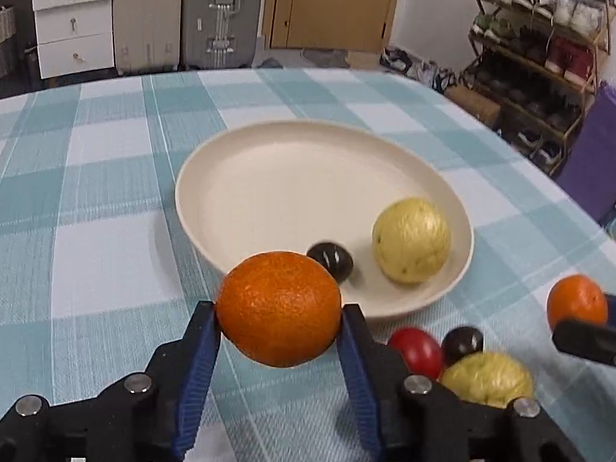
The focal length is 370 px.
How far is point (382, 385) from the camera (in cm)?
8.1
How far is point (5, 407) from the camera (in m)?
0.124
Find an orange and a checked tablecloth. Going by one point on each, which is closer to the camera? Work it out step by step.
Orange: at (279, 307), depth ≈ 10.5 cm
Checked tablecloth: at (2, 223), depth ≈ 21.3 cm
Depths: 10.5 < 21.3
Answer: orange
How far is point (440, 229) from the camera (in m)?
0.189
